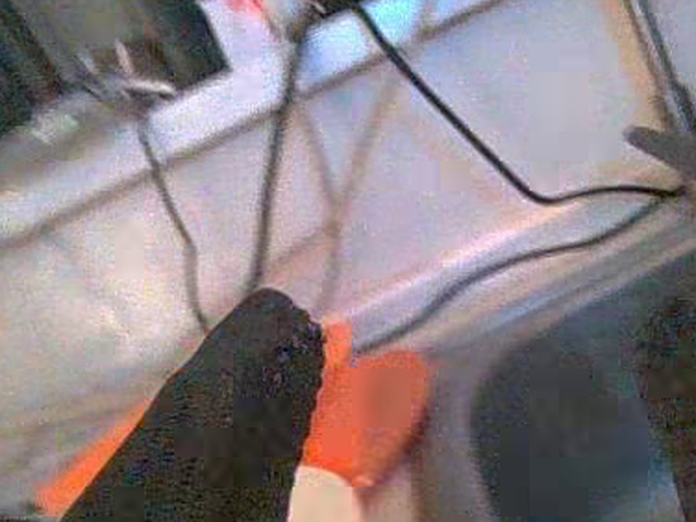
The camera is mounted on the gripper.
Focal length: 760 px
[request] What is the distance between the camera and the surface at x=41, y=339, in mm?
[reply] 595 mm
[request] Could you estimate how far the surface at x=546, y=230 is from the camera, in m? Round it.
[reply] 0.56 m
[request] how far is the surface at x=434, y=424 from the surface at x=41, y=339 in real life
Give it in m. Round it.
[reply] 0.33 m
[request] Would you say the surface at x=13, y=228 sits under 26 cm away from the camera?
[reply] No
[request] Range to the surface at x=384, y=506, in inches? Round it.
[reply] 14 in
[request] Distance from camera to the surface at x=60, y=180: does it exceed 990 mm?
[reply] No
